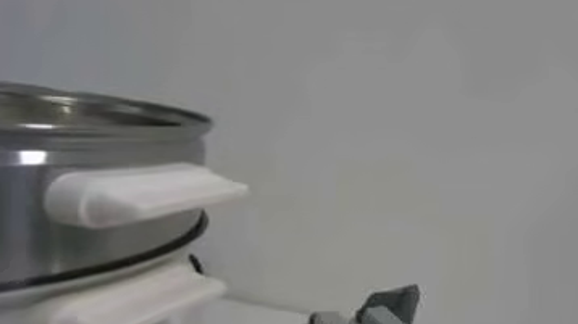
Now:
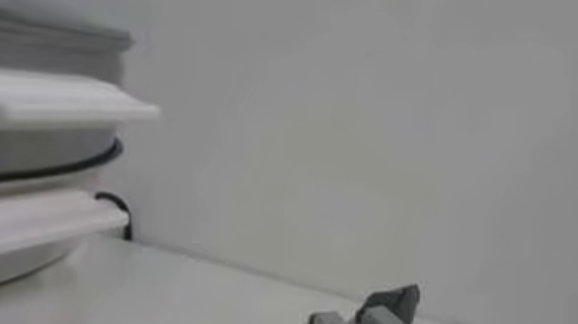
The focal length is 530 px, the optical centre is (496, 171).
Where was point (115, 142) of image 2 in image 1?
[202, 214]
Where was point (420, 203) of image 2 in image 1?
[473, 240]
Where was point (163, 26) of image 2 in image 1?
[220, 91]
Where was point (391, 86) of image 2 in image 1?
[436, 129]
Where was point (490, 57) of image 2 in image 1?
[529, 95]
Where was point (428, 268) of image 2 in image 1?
[485, 301]
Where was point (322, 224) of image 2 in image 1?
[380, 266]
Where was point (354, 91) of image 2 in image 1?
[401, 137]
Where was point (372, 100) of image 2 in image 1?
[419, 145]
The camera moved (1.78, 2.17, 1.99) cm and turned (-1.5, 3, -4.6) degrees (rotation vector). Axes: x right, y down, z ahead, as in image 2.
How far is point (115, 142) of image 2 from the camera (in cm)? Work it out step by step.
Same point in image 1: (202, 214)
Lens distortion: small
Without the rotation = (202, 214) rotated by (1.5, -3, 4.6) degrees = (163, 176)
Shift in x = 163 − 115 = 48 px
Pixels from centre = 163 − 496 = -333 px
Depth = (focal length × move right − pixels from centre × move ahead) / shift = (530 × 1.78 − (-333) × 1.99) / 48 = (943.4 − (-662.67)) / 48 = 1606.07 / 48 = 33.5 cm
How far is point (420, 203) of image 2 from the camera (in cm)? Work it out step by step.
Same point in image 1: (473, 240)
Lens distortion: small
Without the rotation = (473, 240) rotated by (1.5, -3, 4.6) degrees = (440, 223)
Shift in x = 440 − 420 = 20 px
Pixels from centre = 440 − 496 = -56 px
Depth = (focal length × move right − pixels from centre × move ahead) / shift = (530 × 1.78 − (-56) × 1.99) / 20 = (943.4 − (-111.44)) / 20 = 1054.84 / 20 = 52.7 cm
